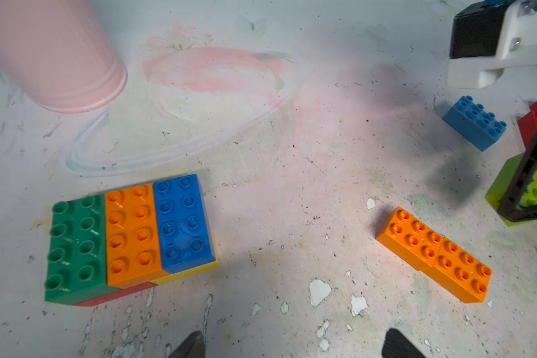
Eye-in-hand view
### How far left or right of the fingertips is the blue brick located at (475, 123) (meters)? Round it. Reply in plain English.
For the fingers to line up with the blue brick located at (475, 123), the hand should shift 0.22 m to the right.

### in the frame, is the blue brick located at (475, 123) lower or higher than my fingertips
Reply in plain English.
The blue brick located at (475, 123) is higher in the frame.

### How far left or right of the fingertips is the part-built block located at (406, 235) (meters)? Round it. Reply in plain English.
For the fingers to line up with the part-built block located at (406, 235), the hand should shift 0.10 m to the right.

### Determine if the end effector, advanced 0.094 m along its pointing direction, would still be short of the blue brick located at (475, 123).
yep

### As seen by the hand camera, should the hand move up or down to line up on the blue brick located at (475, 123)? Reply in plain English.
In the camera picture, the vertical way to aim at the blue brick located at (475, 123) is up.

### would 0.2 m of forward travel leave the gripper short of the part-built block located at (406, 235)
nope

